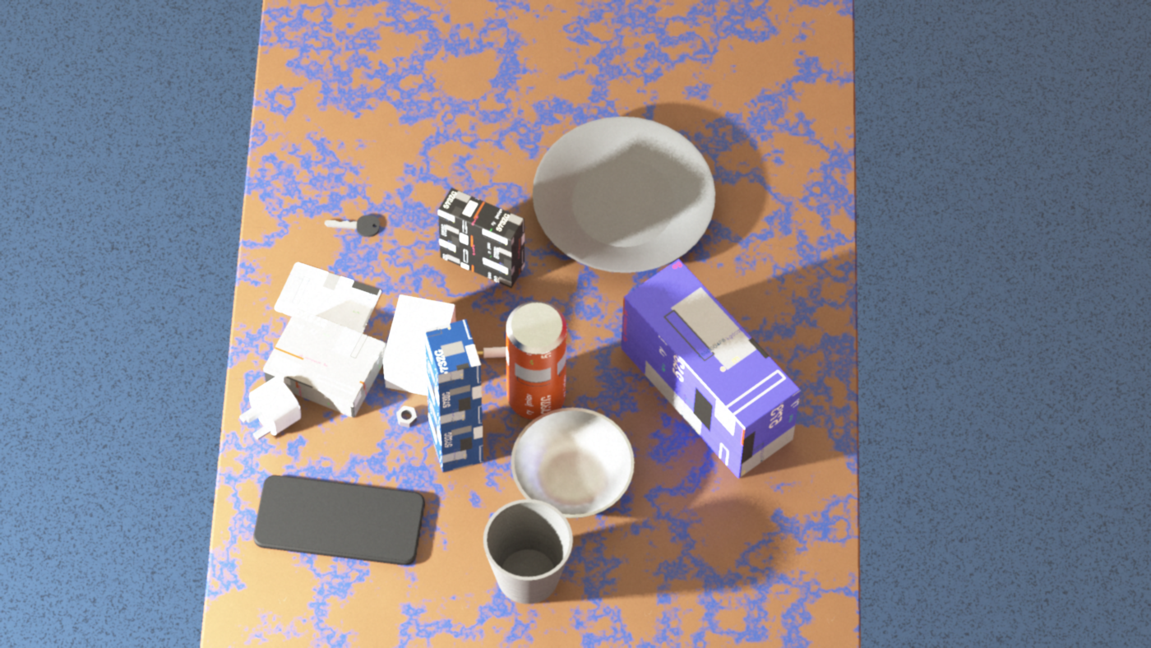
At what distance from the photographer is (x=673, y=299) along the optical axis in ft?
9.537

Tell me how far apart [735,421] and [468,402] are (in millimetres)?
236

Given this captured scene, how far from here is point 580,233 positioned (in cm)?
304.5

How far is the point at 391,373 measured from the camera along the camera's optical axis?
294.4 centimetres

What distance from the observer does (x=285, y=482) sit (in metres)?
2.913

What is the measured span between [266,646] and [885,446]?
122.3cm

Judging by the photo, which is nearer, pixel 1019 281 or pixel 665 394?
pixel 665 394

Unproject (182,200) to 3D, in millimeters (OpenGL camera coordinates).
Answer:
(-486, 153, -4033)

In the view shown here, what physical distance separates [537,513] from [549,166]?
38.6 cm

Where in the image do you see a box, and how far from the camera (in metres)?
(325, 362), 2.950 metres

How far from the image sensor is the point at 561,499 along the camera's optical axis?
114.67 inches

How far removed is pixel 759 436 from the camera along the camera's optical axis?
288.2 cm

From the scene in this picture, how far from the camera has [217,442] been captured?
387.1 centimetres

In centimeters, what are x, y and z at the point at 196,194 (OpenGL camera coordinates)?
(-47.1, 16.1, -403.8)

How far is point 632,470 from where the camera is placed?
2898 millimetres

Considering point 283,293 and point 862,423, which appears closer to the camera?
point 283,293

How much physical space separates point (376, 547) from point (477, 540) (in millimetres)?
90

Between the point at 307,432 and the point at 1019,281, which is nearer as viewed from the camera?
the point at 307,432

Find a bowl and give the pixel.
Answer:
[573, 461]
